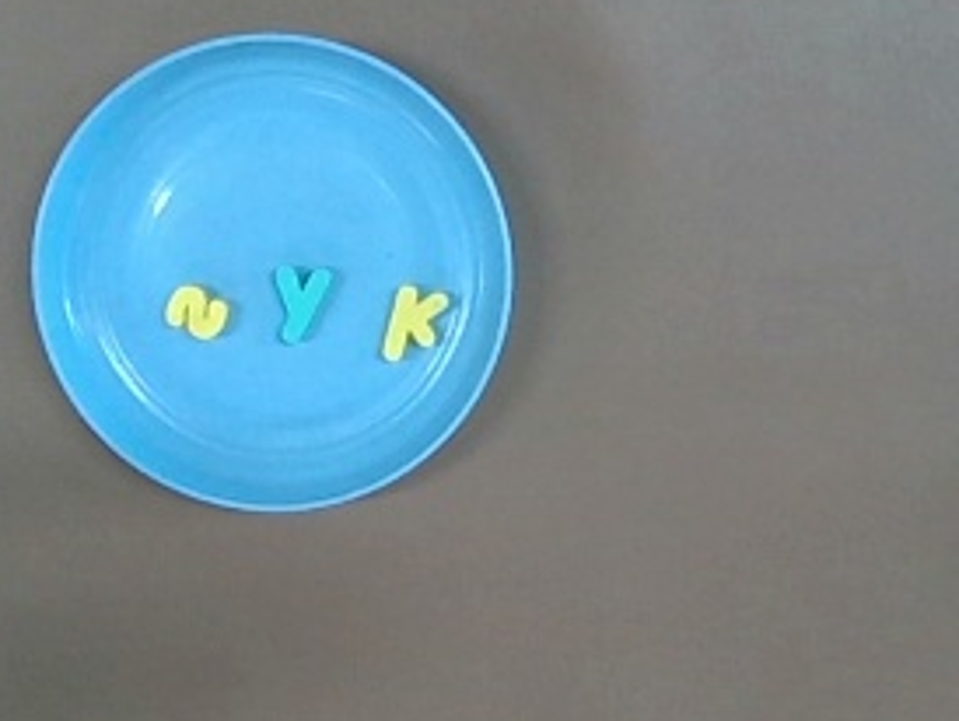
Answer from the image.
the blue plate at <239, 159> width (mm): 199
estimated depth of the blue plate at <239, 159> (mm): 575
